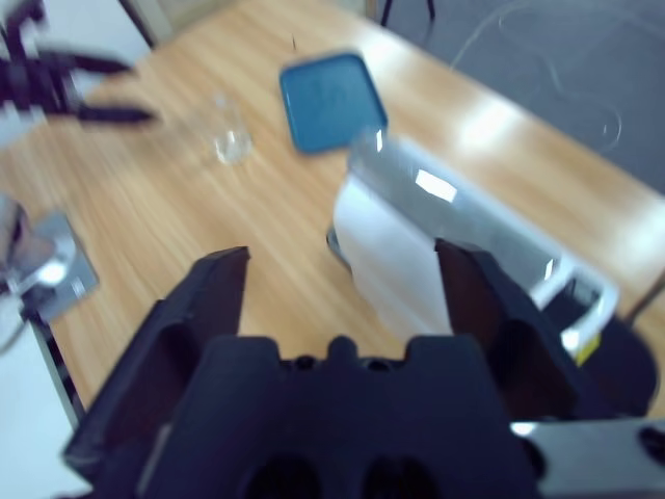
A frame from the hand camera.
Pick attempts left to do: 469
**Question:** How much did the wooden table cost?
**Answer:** Can't tell from the photo

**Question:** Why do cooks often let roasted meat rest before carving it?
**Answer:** Resting helps the meat keep more of its juices when it is cut.

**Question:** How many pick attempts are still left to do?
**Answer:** There are 469 pick attempts left to do.

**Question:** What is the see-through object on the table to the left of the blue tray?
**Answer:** A clear drinking glass

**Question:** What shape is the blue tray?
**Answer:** Square with rounded corners

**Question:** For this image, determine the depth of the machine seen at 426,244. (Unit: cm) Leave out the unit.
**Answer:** 21.4

